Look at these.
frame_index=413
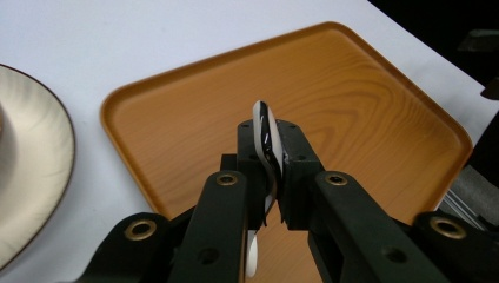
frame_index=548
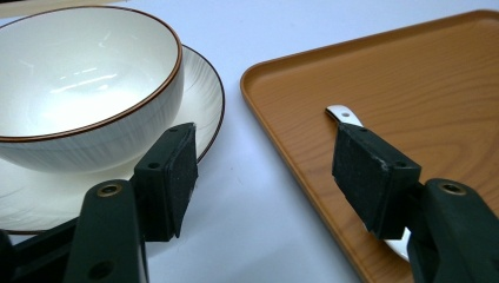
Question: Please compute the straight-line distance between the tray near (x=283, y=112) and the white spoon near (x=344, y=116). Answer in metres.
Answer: approx. 0.049 m

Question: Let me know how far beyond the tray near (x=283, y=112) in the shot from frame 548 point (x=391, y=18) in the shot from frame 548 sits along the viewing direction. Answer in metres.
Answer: approx. 0.118 m

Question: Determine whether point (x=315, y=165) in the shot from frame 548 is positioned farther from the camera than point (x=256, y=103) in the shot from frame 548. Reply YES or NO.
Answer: NO

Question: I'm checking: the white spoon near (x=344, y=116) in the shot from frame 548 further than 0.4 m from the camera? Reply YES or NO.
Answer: NO

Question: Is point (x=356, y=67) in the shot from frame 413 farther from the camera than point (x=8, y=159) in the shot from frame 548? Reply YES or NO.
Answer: YES

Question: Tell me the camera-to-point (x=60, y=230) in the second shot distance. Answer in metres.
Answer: approx. 0.064 m

